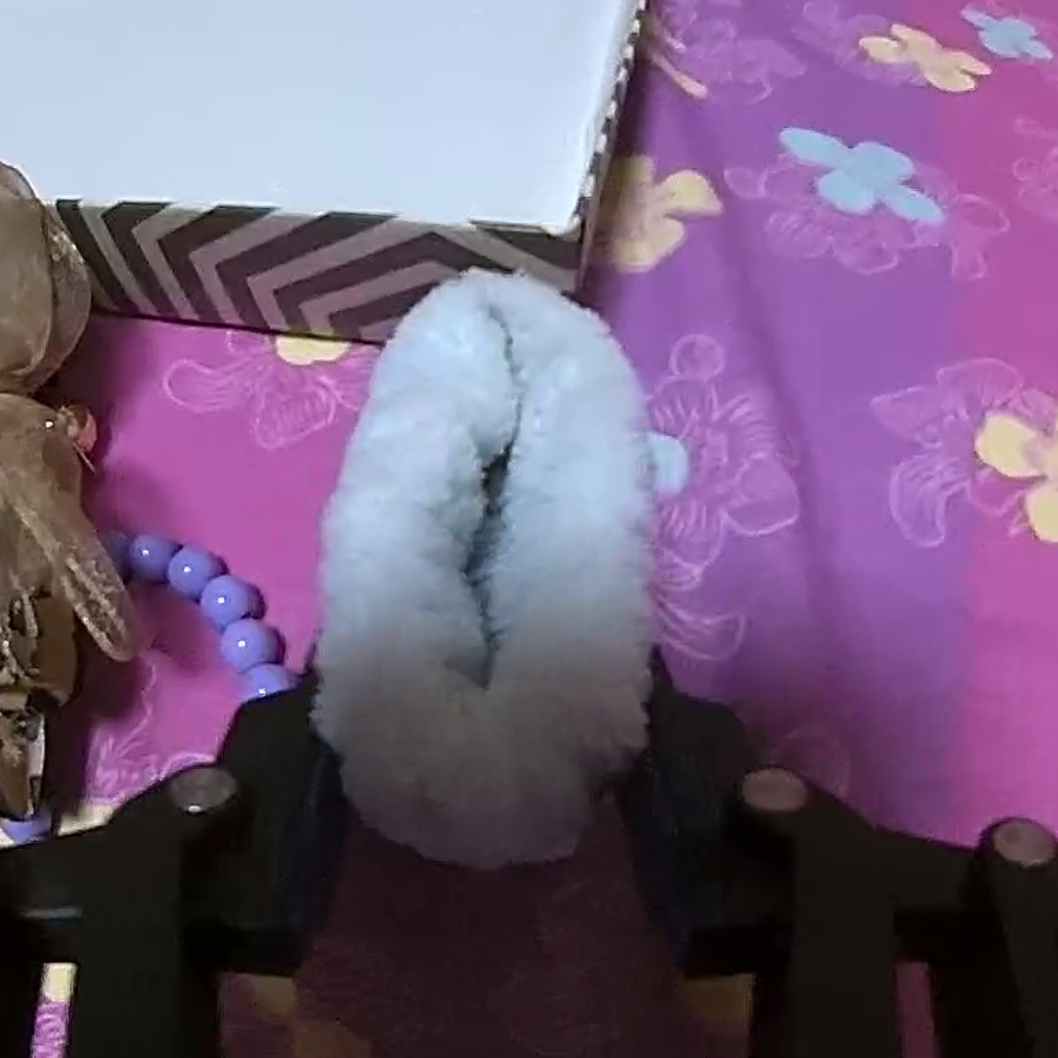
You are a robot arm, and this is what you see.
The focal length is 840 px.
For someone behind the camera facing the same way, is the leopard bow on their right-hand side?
no
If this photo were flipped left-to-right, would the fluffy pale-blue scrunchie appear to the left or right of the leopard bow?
left
